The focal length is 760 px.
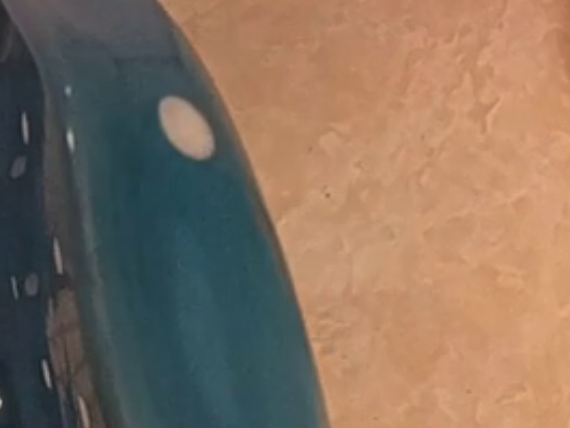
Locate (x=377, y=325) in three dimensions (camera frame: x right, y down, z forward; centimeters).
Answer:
(5.3, 6.4, 42.8)

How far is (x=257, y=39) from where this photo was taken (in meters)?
0.52

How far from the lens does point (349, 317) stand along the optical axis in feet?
1.42

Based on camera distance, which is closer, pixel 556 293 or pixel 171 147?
pixel 171 147

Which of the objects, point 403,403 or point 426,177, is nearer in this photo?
point 403,403

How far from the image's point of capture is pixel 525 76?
1.545 ft

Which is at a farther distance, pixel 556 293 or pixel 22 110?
pixel 556 293

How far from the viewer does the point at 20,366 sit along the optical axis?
20.8cm

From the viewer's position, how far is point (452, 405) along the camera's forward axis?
0.40 m

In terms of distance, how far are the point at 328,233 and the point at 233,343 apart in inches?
15.23

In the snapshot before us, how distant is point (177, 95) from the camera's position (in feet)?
0.25

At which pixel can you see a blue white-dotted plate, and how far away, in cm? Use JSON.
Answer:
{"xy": [140, 358], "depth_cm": 6.7}

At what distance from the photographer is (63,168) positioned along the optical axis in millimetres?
70

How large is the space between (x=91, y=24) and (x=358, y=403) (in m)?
0.36

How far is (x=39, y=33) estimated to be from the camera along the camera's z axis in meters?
0.07

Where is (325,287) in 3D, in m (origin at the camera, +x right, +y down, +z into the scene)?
(0.024, 0.043, 0.444)

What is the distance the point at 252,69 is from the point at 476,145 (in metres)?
0.16
